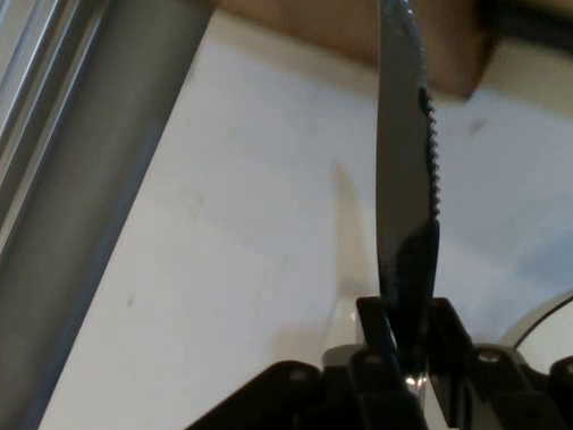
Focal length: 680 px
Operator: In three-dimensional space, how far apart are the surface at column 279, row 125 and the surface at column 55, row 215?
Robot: 19 cm
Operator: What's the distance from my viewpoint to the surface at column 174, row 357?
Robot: 42 cm
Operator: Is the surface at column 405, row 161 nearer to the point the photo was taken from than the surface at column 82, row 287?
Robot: Yes
